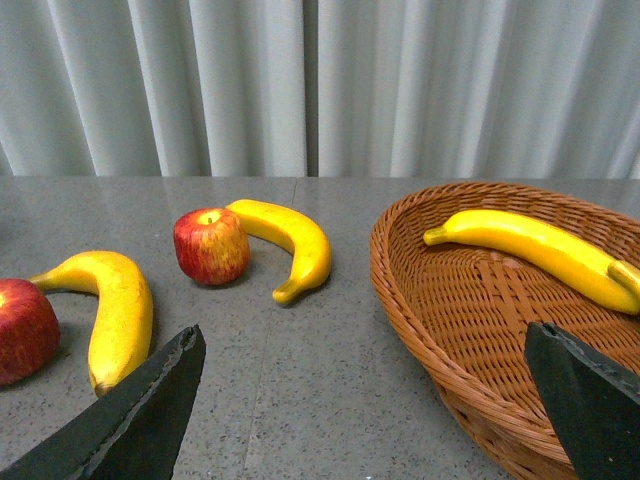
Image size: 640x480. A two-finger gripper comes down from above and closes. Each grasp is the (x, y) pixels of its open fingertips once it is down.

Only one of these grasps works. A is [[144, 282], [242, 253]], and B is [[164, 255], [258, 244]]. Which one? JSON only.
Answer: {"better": "B", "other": "slips"}

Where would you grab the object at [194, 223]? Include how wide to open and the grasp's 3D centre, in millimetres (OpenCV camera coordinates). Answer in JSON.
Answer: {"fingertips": [[164, 251], [259, 242]], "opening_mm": 90, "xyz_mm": [-104, 2, 382]}

